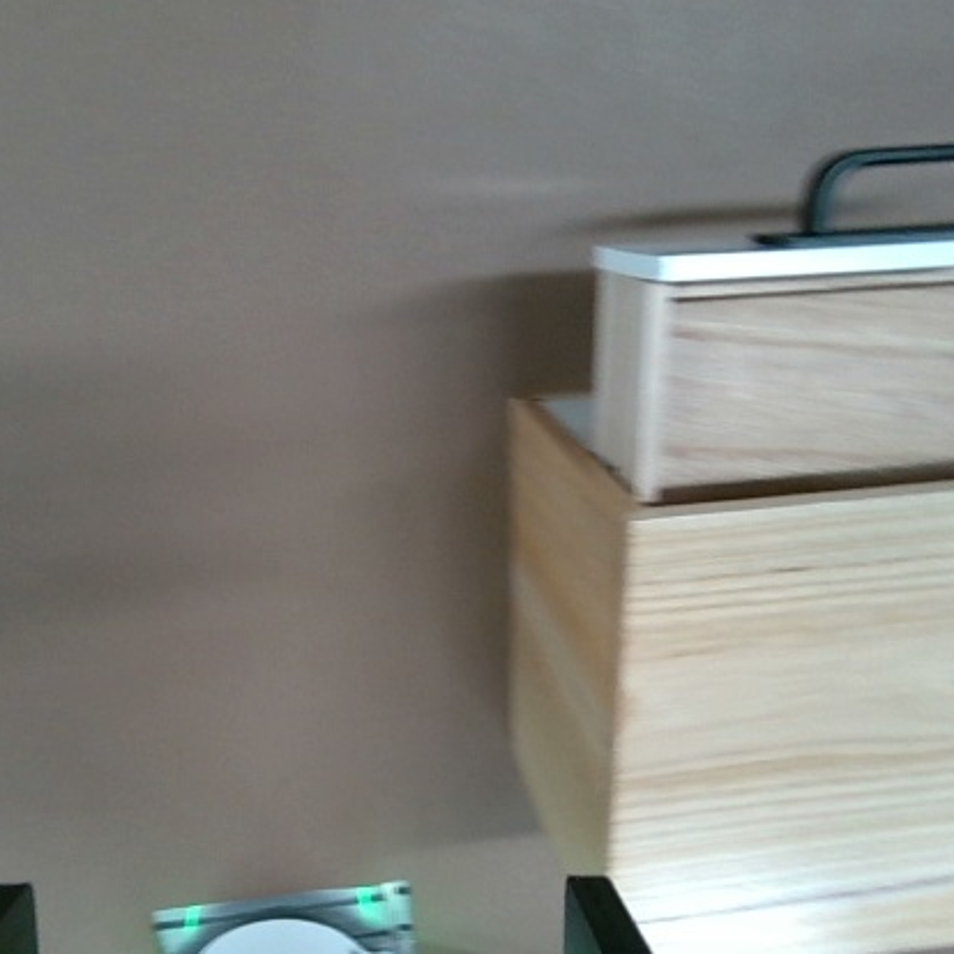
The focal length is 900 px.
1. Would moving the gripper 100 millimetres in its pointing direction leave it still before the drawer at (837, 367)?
yes
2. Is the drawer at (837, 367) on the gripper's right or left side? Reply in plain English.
From the hand's current position, the drawer at (837, 367) is to the right.
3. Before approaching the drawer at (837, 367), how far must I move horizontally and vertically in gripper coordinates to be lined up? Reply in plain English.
The alignment correction needed for the drawer at (837, 367) in the gripper frame is 213 millimetres to the right and 124 millimetres up.
